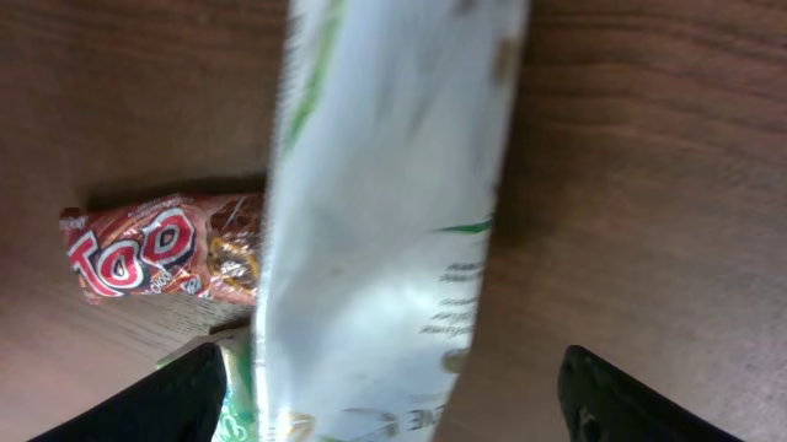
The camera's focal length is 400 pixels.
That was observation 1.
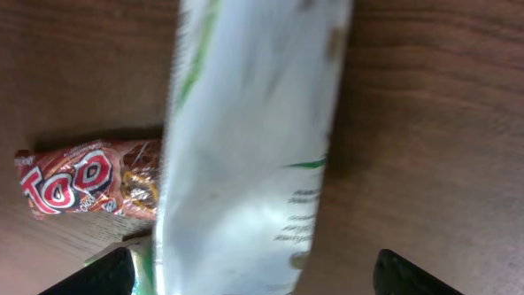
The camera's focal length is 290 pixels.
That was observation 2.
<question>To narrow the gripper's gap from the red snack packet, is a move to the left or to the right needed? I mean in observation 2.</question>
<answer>left</answer>
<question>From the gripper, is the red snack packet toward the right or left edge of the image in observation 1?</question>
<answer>left</answer>
